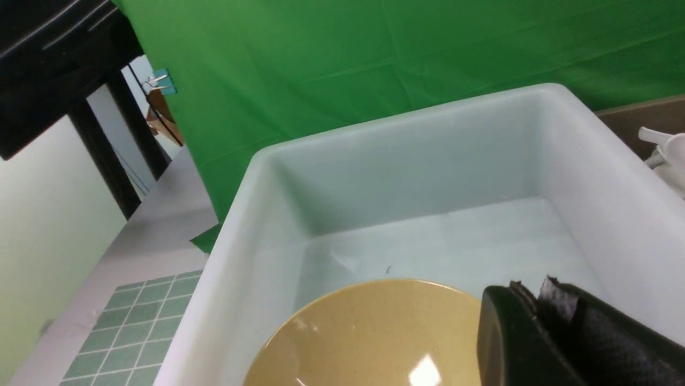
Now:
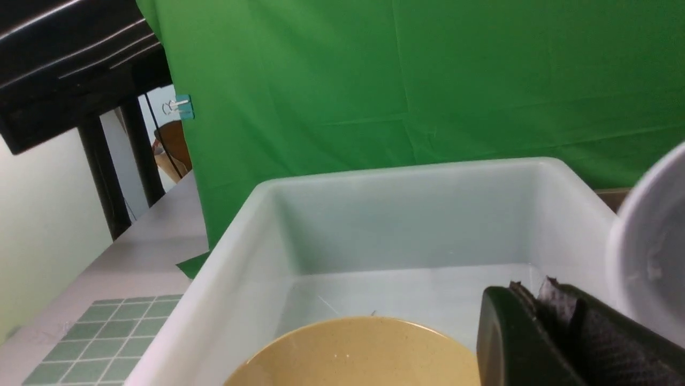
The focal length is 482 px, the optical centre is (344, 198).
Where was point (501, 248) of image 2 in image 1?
[508, 183]
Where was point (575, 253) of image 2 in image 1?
[584, 183]
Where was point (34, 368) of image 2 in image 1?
[72, 362]
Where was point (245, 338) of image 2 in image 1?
[265, 313]
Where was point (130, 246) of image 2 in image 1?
[142, 227]
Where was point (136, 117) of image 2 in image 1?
[123, 90]
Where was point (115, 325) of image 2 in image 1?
[140, 309]
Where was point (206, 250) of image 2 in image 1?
[216, 222]
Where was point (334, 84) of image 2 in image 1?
[316, 38]
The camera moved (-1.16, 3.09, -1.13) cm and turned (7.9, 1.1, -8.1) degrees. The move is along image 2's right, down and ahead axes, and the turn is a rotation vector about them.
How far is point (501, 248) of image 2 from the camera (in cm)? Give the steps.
In image 1: (508, 183)
Lens distortion: small
Corrected for the turn = (508, 183) rotated by (-7.9, -1.1, 8.1) degrees = (495, 272)
Parallax in y = 272 - 248 = 24 px
Pixels from centre = 272 - 198 = 74 px
Depth = (focal length · move down - pixels from centre · move ahead) / parallax = (482 · 3.09 - 74 · (-1.13)) / 24 = (1489.38 - (-83.62)) / 24 = 1573 / 24 = 65.5 cm
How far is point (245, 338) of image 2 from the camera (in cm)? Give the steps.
In image 1: (265, 313)
Lens distortion: small
Corrected for the turn = (265, 313) rotated by (-7.9, -1.1, 8.1) degrees = (231, 373)
Parallax in y = 373 - 338 = 35 px
Pixels from centre = 373 - 198 = 175 px
Depth = (focal length · move down - pixels from centre · move ahead) / parallax = (482 · 3.09 - 175 · (-1.13)) / 35 = (1489.38 - (-197.75)) / 35 = 1687.13 / 35 = 48.2 cm
